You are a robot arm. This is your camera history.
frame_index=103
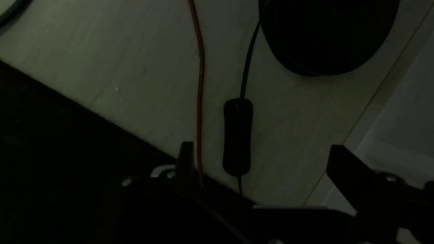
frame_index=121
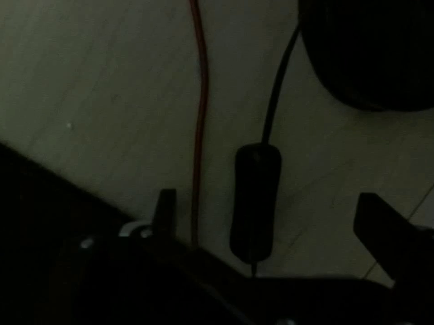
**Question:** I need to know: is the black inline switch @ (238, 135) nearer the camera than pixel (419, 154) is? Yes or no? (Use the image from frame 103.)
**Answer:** yes

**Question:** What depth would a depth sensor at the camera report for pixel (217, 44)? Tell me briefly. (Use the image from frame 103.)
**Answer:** About 183 millimeters.

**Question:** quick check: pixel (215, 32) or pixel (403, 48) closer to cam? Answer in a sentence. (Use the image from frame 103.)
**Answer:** Pixel (215, 32) is nearer.

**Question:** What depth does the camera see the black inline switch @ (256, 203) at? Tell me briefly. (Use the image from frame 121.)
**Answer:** Around 170 millimeters.

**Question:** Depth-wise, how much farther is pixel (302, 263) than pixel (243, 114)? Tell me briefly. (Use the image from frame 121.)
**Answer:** Around 41 millimeters deeper.

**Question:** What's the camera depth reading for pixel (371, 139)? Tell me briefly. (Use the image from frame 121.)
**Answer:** Somewhere near 196 millimeters.

